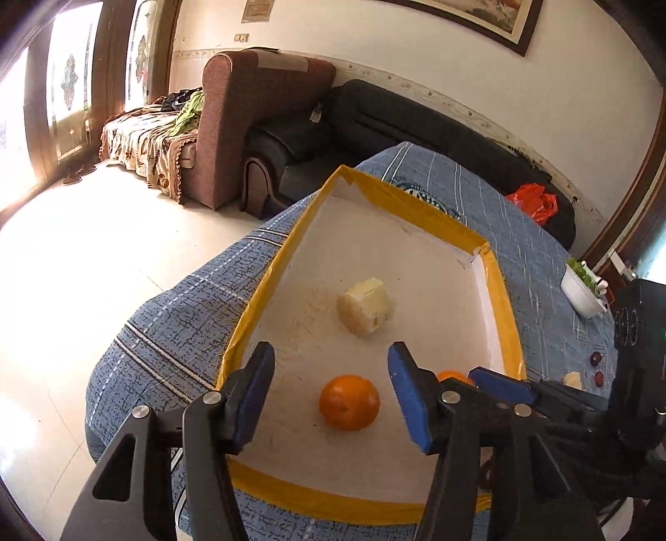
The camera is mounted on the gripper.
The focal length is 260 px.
<question>Depth estimate for pixel x=213, y=166, please. Reply in plain English.</question>
<answer>Estimated at 1.129 meters.</answer>
<question>Work out which of pixel x=461, y=204 and pixel x=269, y=289 is closer to the camera. Reply in plain English.</question>
<answer>Pretty sure it's pixel x=269, y=289.</answer>
<question>Distance from pixel x=461, y=204 to pixel x=130, y=196? Reply in plain English.</question>
<answer>It comes to 1.875 meters.</answer>
<question>0.9 meters — is pixel x=130, y=196 closer than that to the camera? Yes or no?</question>
<answer>No.</answer>
